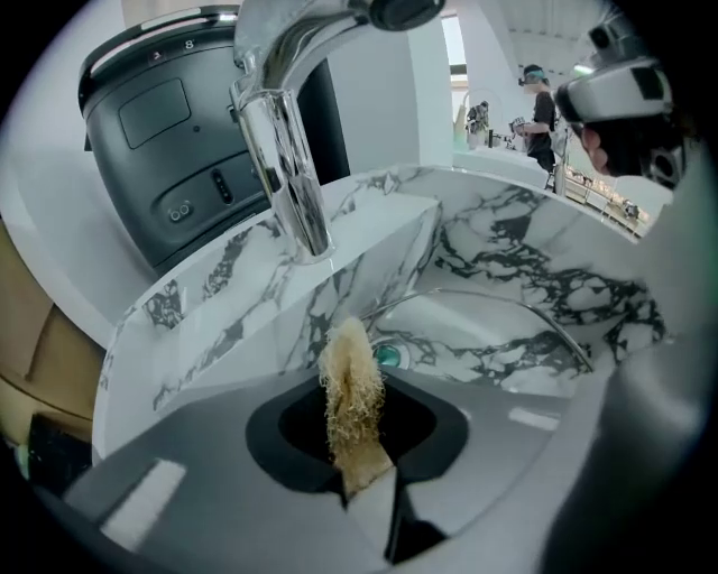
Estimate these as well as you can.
- farther of the chrome faucet near (282, 145) and the spot at (471, 354): The spot at (471, 354).
- farther of the spot at (315, 313) and the spot at (491, 219): The spot at (491, 219).
- farther of the spot at (451, 343) and the spot at (292, 183): The spot at (451, 343).
- est. distance the chrome faucet near (282, 145) to the spot at (292, 183): 3 centimetres.
